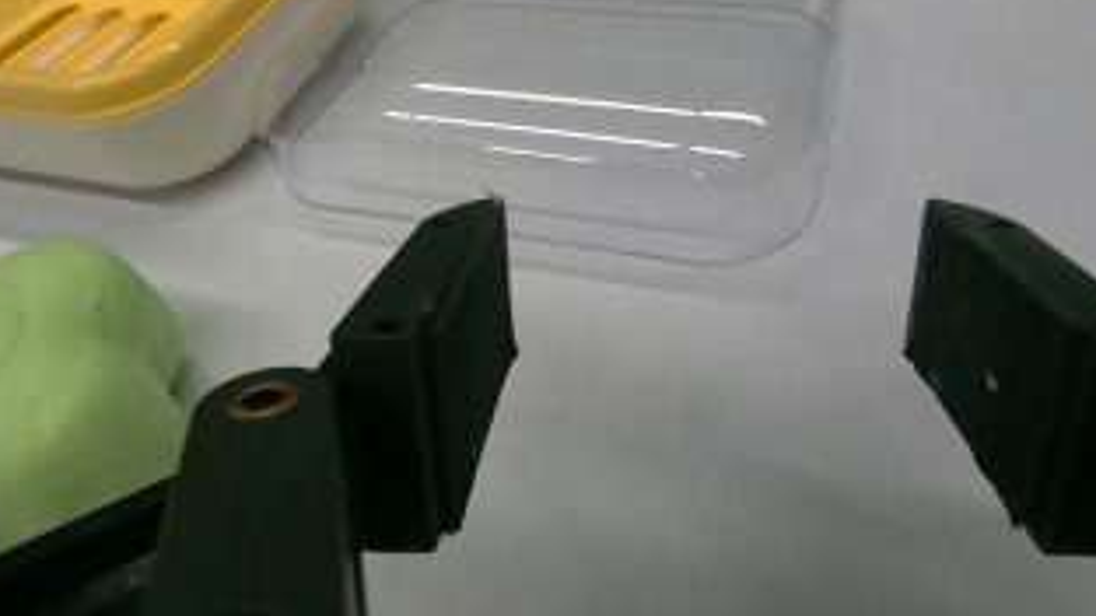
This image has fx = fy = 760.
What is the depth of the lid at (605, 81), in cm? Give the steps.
Actual size ≈ 13.4 cm
Edges: (339, 46), (828, 111)
Apparent size = √((828 − 339)² + (111 − 46)²) = 493 px
Distance = focal length × actual size ÷ apparent size = 760 × 13.4 ÷ 493 = 20.7 cm
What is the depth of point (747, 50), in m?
0.202
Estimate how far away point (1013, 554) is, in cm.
11.3
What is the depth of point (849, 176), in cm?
16.8
